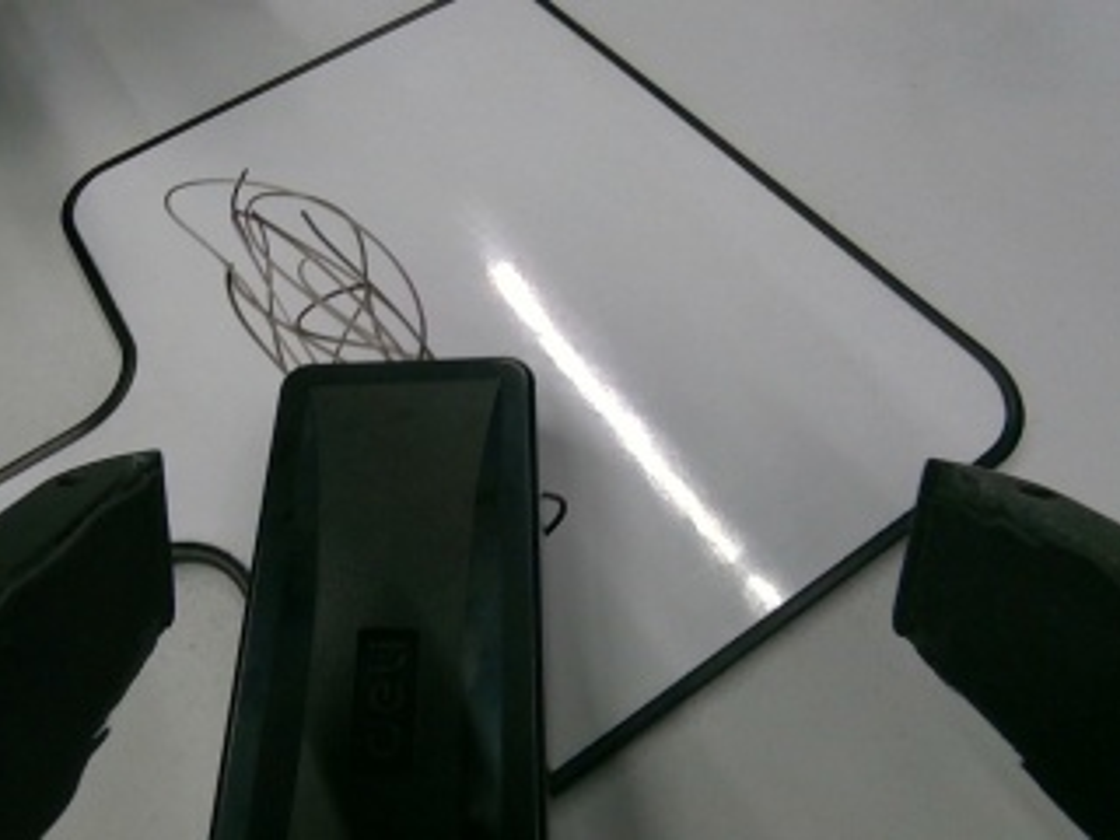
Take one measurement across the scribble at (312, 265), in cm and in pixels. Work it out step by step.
Real size: about 4.0 cm
Edges: (235, 316), (365, 232)
Size in pixels = sqrt((365 - 235)^2 + (316 - 232)^2) = 155 px
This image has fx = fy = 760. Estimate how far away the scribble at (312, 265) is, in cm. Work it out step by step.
Distance = focal length * real size / size in pixels = 760 * 4.0 / 155 = 19.6 cm
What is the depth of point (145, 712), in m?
0.149
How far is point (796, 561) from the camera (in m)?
0.149
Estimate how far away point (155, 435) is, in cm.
17.8
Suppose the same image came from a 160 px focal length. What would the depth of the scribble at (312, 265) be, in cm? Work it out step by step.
Distance = focal length * real size / size in pixels = 160 * 4.0 / 155 = 4.1 cm
